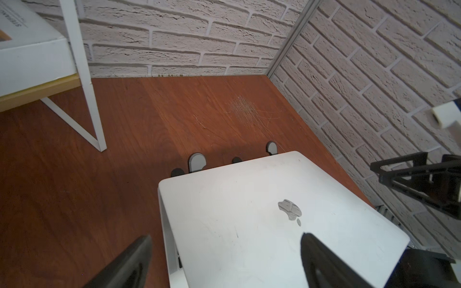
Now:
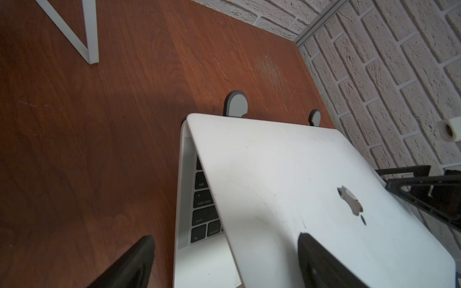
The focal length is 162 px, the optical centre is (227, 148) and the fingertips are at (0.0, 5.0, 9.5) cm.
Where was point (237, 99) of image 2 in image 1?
[196, 158]
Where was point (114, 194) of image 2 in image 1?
[125, 241]
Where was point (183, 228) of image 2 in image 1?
[172, 257]
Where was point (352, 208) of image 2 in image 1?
[289, 215]
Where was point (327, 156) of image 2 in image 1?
[275, 181]
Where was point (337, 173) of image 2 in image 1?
[281, 189]
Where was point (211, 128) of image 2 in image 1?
[175, 187]
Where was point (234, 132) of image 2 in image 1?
[192, 185]
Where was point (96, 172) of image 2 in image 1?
[111, 228]
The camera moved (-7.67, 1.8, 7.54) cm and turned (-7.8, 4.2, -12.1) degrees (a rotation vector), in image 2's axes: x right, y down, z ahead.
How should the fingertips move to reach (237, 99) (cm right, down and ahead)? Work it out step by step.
Same point in image 1: (196, 158)
Lens distortion: small
With the camera's turn undone = (196, 158) rotated by (7.8, -4.2, 12.1) degrees = (184, 128)
Parallax in x = 184 - 237 = -53 px
Pixels from centre = 184 - 227 = -43 px
Depth = (focal length · move right - pixels from centre · move ahead) / parallax = (162 · (-7.67) - (-43) · 7.54) / (-53) = (-1242.54 - (-324.22)) / (-53) = -918.32 / (-53) = 17.3 cm
Right of the camera ≈ 1.2 cm
Down from the camera ≈ -4.9 cm
Offset = (right, down, depth) - fingertips = (1.2, -4.9, 17.3) - (0.0, 5.0, 9.5) = (1.2, -9.9, 7.8) cm
If I closed now, would that point be between the fingertips? no
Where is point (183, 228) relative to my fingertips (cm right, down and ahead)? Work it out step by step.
Same point in image 1: (172, 257)
Lens distortion: small
With the camera's turn undone = (172, 257) rotated by (7.8, -4.2, 12.1) degrees = (144, 216)
Parallax in x = 144 - 183 = -39 px
Pixels from centre = 144 - 227 = -83 px
Depth = (focal length · move right - pixels from centre · move ahead) / parallax = (162 · (-7.67) - (-83) · 7.54) / (-39) = (-1242.54 - (-625.82)) / (-39) = -616.72 / (-39) = 15.8 cm
Right of the camera ≈ -4.2 cm
Down from the camera ≈ 7.2 cm
Offset = (right, down, depth) - fingertips = (-4.2, 7.2, 15.8) - (0.0, 5.0, 9.5) = (-4.2, 2.2, 6.3) cm
If I closed now, would that point be between the fingertips? no
